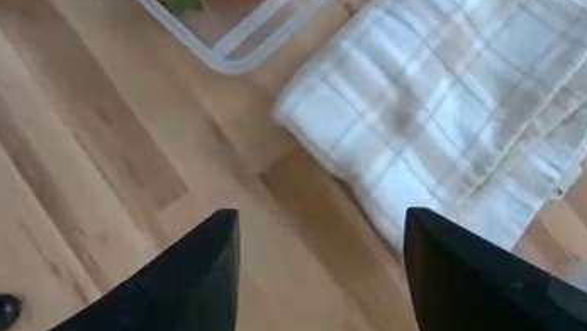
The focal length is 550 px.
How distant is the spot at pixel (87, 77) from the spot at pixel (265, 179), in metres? 0.150 metres.
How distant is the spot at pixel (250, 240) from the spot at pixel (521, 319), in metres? 0.332 metres.
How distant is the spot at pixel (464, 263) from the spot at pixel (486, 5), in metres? 0.376 metres.
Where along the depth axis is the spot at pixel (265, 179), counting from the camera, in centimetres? 40.0 centimetres.
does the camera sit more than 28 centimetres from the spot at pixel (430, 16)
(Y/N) Y.
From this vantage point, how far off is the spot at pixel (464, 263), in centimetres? 8.0 centimetres.
